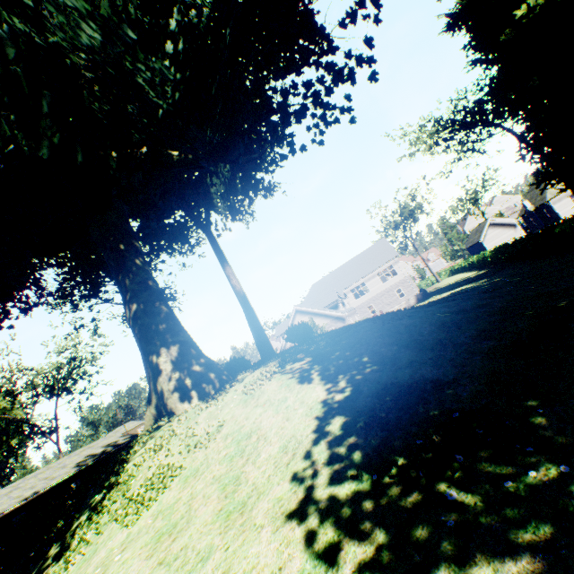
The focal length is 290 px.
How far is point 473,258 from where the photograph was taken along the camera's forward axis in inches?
1700

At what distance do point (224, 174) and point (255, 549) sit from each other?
15.0m

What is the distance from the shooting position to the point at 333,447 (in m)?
4.93

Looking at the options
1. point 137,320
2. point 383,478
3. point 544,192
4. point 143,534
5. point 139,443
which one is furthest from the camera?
point 544,192

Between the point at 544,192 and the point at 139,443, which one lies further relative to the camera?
the point at 544,192

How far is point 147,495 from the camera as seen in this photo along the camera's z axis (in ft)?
22.4

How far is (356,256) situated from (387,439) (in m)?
49.3

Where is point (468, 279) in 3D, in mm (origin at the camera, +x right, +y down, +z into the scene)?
(22346, -938, 35312)

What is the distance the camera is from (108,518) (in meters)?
7.04

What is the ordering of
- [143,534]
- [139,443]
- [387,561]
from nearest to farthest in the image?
1. [387,561]
2. [143,534]
3. [139,443]

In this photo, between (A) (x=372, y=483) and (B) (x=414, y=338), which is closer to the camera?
(A) (x=372, y=483)

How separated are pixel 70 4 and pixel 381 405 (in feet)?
36.3

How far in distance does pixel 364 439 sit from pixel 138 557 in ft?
13.9

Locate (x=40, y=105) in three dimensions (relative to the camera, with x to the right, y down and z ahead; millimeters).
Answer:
(-7110, -5245, 8289)

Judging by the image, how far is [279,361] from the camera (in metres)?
11.5

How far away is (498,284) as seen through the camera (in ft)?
63.7

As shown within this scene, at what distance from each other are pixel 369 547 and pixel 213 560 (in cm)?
227

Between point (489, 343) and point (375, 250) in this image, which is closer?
point (489, 343)

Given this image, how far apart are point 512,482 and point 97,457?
42.6 metres

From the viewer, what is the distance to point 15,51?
24.4 ft

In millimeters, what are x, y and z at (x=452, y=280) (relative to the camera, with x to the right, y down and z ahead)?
(24954, -1014, 43281)

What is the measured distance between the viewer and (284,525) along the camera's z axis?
3.75 m

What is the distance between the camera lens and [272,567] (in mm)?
3236
